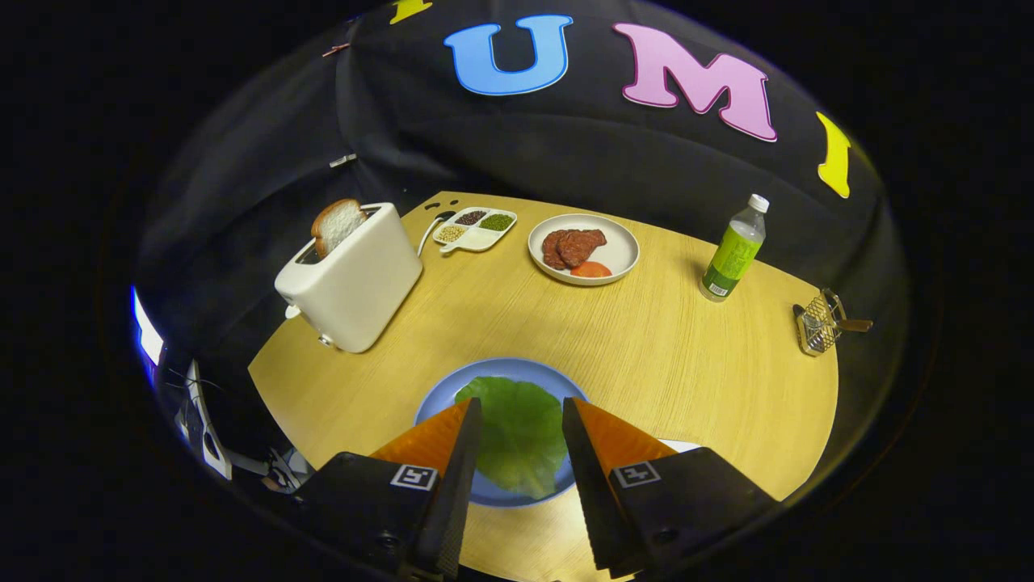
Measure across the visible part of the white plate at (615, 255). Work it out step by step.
Real span ≈ 20.7 cm
Edges: (528, 241), (638, 257)
Apparent span = √((638 - 528)² + (257 - 241)²) = 111 px
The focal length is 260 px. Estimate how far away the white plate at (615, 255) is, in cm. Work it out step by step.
Depth = focal length · real span / apparent span = 260 · 20.7 / 111 = 48.5 cm
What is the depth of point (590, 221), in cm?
51.4
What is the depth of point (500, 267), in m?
0.470
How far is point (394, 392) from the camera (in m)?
0.318
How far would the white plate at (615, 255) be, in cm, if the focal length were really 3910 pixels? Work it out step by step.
Depth = focal length · real span / apparent span = 3910 · 20.7 / 111 = 729.2 cm
